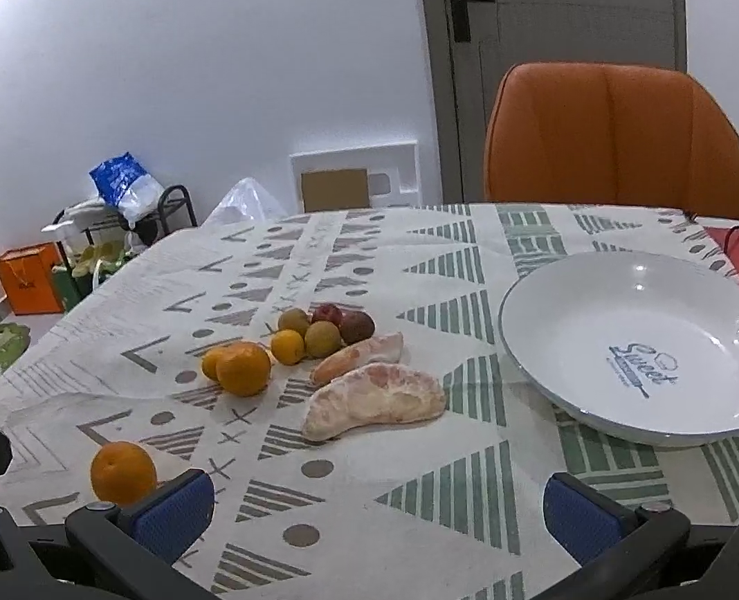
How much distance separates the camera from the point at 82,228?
1977mm

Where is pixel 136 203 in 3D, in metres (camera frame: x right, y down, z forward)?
(-0.908, -0.392, 1.860)

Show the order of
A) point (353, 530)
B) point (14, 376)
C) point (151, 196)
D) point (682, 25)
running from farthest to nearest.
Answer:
point (151, 196)
point (682, 25)
point (14, 376)
point (353, 530)

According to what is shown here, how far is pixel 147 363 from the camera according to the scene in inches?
15.73

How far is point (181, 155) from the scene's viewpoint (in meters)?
1.944

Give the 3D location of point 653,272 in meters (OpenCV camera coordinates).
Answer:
(0.223, -0.026, 0.364)

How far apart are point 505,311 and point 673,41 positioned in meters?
1.684

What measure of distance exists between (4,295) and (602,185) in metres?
2.930

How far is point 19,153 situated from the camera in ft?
6.638

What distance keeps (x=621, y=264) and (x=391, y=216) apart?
0.969 ft

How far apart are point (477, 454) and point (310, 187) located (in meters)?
1.690

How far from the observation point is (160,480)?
0.287 meters

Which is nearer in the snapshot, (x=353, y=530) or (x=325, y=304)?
(x=353, y=530)

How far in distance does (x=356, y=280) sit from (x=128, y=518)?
388 mm

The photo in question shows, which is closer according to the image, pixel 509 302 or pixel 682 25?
pixel 509 302

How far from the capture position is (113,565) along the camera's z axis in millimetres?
63

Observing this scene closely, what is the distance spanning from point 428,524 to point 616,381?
0.157 m

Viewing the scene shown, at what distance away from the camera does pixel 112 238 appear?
204.6cm

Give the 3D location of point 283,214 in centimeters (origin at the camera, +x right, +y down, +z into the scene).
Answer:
(-31.6, -31.7, 187.6)

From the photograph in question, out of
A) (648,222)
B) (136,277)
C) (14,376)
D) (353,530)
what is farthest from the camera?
(136,277)

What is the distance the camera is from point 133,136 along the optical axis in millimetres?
1927

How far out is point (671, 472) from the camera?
0.239 meters
